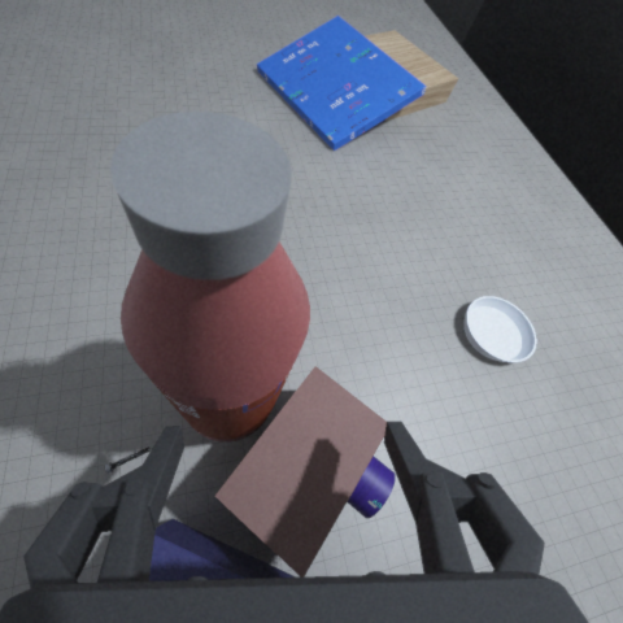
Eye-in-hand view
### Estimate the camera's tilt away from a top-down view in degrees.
Approximately 30°

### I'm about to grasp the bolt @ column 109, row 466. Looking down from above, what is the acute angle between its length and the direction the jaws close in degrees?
Approximately 26°

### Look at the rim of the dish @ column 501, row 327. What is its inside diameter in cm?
Approximately 5.0 centimeters

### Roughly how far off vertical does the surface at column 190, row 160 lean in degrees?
Approximately 90°

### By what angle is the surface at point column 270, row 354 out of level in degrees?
Approximately 65°

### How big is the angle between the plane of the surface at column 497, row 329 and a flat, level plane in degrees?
Approximately 0°

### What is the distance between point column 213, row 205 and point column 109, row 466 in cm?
Approximately 17.4 centimeters

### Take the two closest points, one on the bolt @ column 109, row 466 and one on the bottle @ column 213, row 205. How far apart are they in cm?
Approximately 2.3 centimeters

